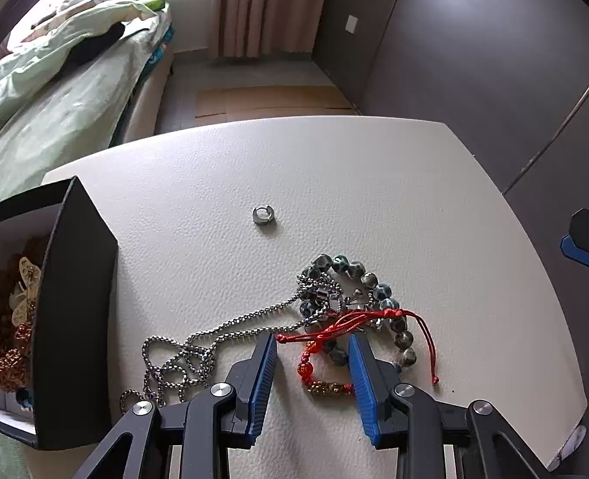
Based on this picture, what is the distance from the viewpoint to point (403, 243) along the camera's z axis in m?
0.162

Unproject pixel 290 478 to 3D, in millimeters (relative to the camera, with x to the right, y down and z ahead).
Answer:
(-4, 107, 85)

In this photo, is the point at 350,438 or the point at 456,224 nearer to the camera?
the point at 350,438

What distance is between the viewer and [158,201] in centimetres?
15.8

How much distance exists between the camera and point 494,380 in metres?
0.116

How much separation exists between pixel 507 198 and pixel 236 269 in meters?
0.630

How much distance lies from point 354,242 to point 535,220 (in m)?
0.541

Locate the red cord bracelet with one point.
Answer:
(330, 358)

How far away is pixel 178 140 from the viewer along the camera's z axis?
0.192 meters

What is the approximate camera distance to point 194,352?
0.372ft

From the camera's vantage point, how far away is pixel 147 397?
9.7cm

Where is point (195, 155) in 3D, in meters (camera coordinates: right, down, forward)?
(-0.074, -0.064, 0.184)

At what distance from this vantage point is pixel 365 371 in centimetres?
7.8

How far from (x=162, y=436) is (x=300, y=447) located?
2.65 inches

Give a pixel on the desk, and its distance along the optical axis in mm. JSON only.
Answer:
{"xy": [395, 186], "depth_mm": 191}

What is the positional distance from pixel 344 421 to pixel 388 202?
5.64 inches

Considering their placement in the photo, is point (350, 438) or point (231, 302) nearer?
point (350, 438)

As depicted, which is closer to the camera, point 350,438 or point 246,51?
point 350,438

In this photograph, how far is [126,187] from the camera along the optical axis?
0.162 metres
